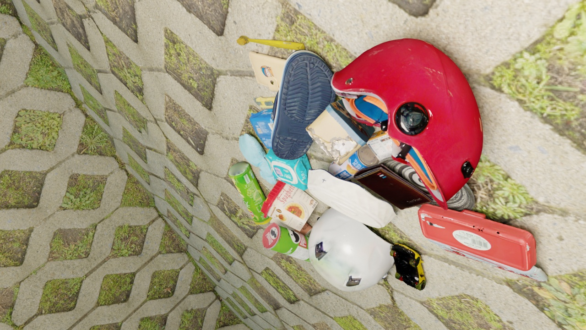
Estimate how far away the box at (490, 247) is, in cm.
74.2
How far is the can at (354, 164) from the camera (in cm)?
86.2
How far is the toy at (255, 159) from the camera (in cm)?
116.5
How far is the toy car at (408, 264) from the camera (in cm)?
97.1
